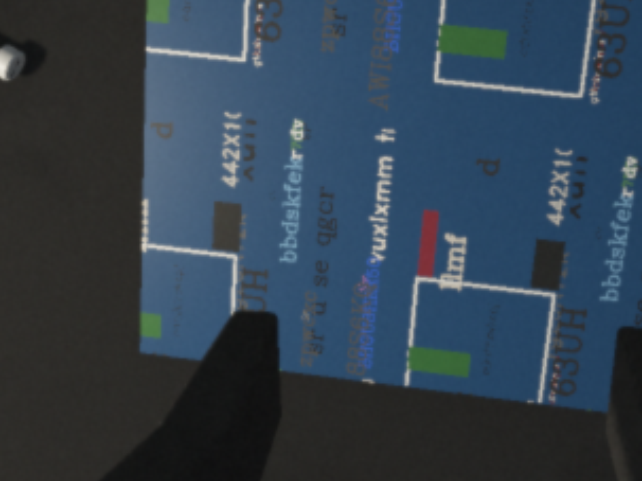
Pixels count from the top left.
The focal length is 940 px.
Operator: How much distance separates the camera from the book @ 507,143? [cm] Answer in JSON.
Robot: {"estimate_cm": 31.3}
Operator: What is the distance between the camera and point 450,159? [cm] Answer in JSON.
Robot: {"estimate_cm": 31.9}
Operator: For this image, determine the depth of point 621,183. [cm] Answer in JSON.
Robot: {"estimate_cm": 30.8}
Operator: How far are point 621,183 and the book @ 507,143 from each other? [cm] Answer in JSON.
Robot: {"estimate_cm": 4.1}
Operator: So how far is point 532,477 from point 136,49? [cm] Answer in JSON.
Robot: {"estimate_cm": 21.6}
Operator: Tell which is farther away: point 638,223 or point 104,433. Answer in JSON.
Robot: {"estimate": "point 104,433"}
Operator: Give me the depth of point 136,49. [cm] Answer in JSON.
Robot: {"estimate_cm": 34.3}
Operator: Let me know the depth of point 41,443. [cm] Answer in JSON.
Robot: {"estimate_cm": 39.4}
